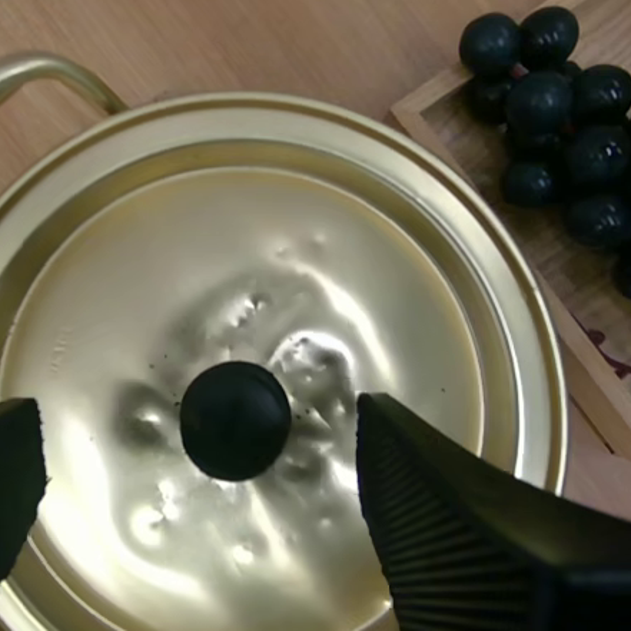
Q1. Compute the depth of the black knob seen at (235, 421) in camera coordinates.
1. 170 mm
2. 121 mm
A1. 2

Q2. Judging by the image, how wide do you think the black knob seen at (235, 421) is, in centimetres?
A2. 2.5 cm

